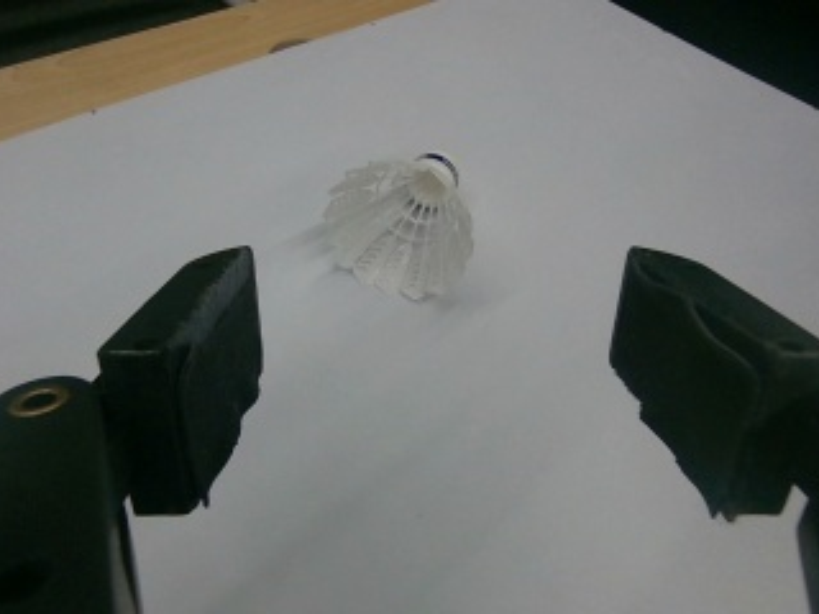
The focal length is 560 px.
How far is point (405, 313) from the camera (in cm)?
24.7
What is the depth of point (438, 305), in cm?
25.1
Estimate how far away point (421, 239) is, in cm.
26.4
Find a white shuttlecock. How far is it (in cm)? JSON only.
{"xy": [397, 218], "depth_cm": 26.8}
